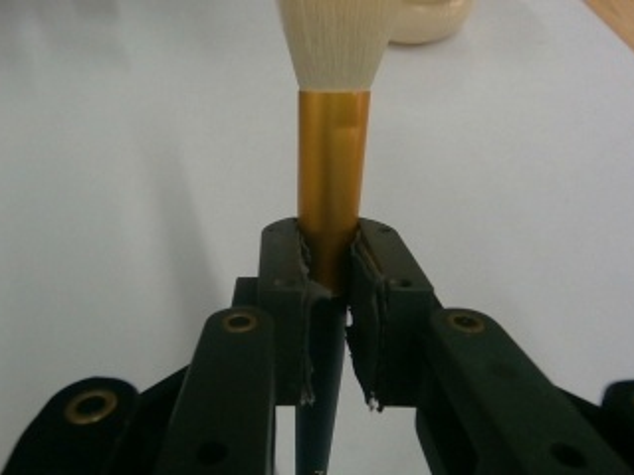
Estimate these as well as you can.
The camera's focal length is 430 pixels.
### Could you estimate how far the brush at column 333, row 149 is from the camera?
About 8.6 cm.

### Could you estimate how far the spot at column 209, row 359 is from the camera?
About 6.2 cm.

### Could you estimate how far the spot at column 151, row 145 is from the camera?
About 23.7 cm.

### Could you estimate how far the spot at column 8, row 145 is from the camera?
About 22.3 cm.

### Could you estimate how far the spot at column 199, row 313 is from the camera?
About 19.4 cm.

### Could you estimate how far the spot at column 62, row 202 is from the camera?
About 21.1 cm.

### The spot at column 151, row 145 is how far from the brush at column 333, row 149?
About 18.3 cm.

